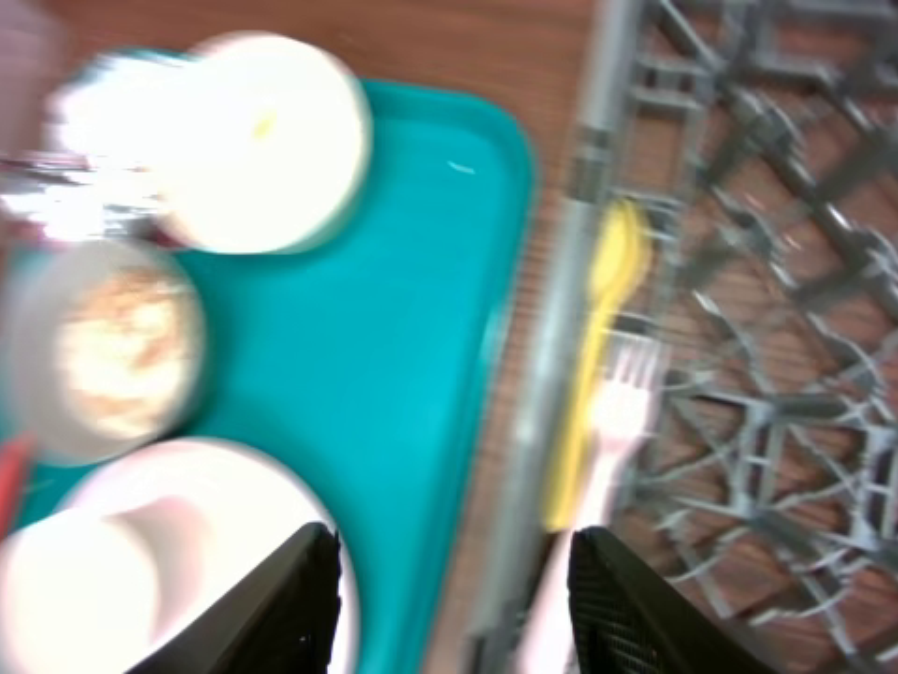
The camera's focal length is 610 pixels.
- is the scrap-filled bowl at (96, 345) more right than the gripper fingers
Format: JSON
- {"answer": false}
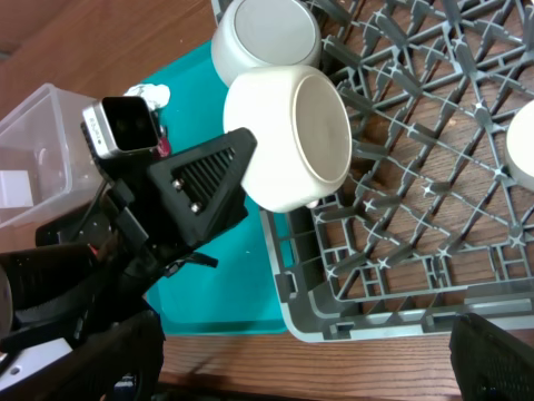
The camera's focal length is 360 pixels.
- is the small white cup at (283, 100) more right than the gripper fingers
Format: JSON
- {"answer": false}
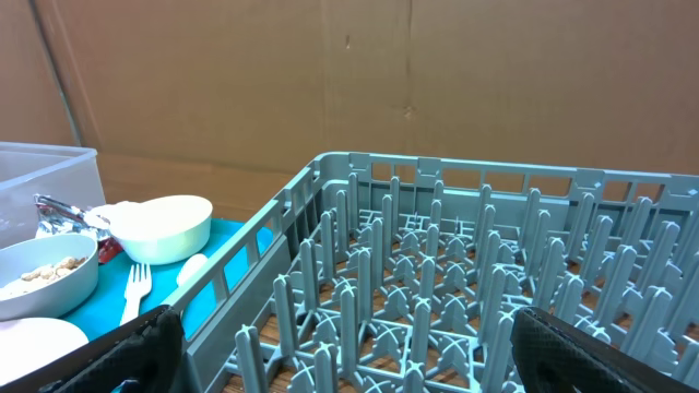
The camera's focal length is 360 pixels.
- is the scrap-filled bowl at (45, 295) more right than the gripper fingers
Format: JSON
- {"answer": false}
